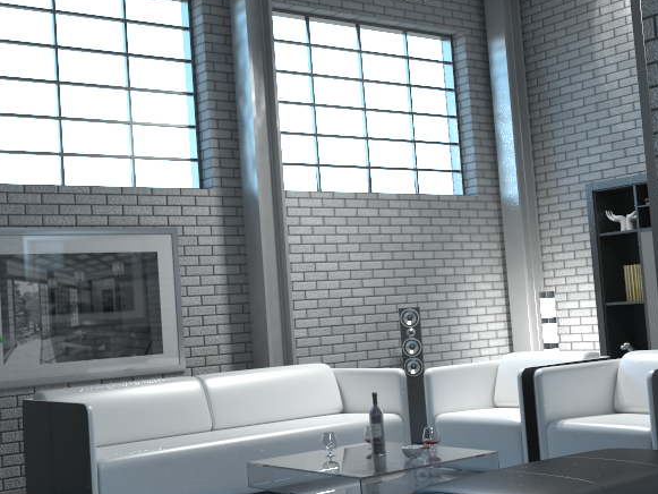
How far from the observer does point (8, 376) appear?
6169mm

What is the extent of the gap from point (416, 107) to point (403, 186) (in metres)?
0.75

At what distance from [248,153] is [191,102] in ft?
2.07

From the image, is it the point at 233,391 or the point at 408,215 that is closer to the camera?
the point at 233,391

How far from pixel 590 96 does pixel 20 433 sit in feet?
17.9

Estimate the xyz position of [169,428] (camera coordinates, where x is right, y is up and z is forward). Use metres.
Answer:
(-0.95, -1.09, 5.95)

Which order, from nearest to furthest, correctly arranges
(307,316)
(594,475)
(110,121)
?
1. (594,475)
2. (110,121)
3. (307,316)

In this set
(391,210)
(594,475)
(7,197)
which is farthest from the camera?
(391,210)

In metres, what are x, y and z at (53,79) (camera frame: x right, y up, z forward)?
(-1.89, 1.15, 6.79)

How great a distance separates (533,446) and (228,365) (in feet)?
7.96

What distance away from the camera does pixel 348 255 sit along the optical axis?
8.05m

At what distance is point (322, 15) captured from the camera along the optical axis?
27.3 feet

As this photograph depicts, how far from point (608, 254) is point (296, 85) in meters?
2.81

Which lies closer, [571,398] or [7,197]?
[571,398]

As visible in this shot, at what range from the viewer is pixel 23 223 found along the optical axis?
6.35 meters

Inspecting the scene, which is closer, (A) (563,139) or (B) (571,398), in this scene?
(B) (571,398)

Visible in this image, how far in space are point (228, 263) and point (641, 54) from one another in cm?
452

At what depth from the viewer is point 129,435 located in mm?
5775

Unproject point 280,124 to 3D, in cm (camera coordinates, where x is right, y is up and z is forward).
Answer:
(-39, 98, 800)

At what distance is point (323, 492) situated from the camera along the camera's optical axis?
15.9 ft

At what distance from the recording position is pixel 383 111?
8699 millimetres

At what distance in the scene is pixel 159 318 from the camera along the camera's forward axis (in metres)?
6.89

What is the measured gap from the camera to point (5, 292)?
20.4ft
